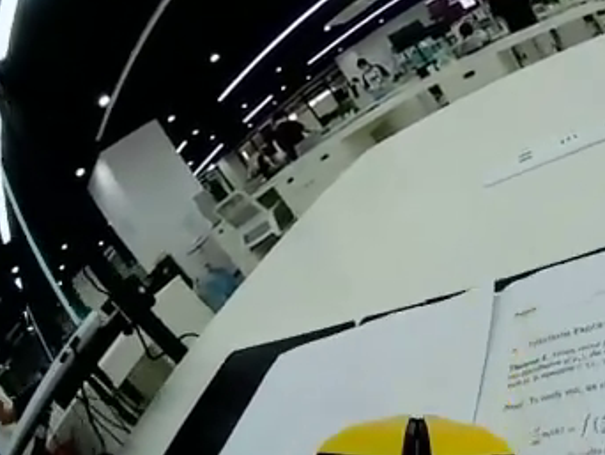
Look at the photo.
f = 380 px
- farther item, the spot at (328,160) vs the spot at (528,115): spot at (328,160)
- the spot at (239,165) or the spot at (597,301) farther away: spot at (239,165)
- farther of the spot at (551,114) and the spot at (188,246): spot at (188,246)
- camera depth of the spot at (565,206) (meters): 0.18
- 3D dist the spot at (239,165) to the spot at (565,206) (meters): 5.97
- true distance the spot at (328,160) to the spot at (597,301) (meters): 2.49
